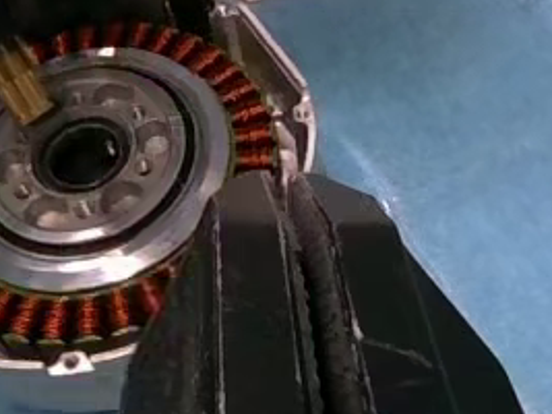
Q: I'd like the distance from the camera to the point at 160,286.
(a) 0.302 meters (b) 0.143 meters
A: b
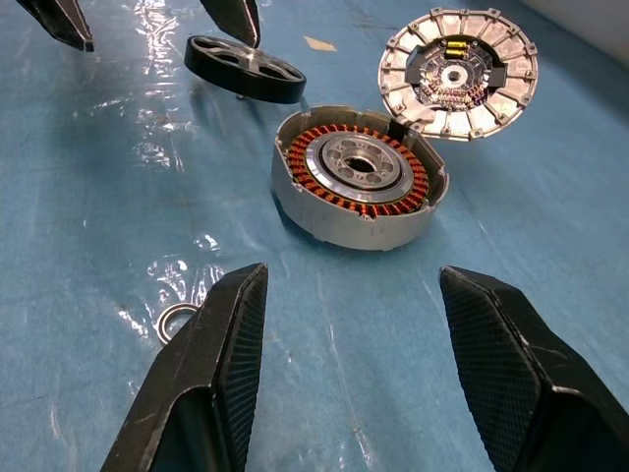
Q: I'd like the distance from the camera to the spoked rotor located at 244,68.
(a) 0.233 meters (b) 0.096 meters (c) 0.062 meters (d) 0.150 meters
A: a
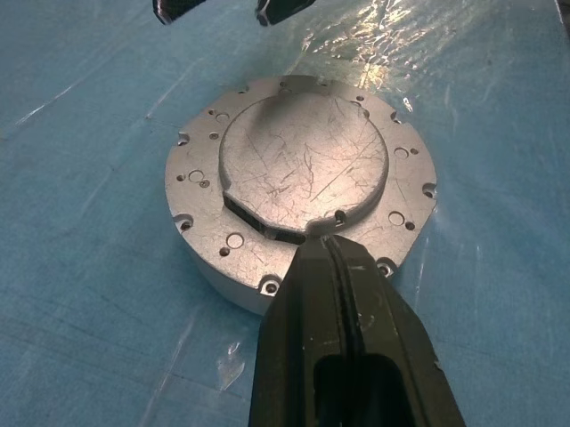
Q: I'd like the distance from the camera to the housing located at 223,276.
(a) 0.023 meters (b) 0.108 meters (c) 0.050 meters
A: b
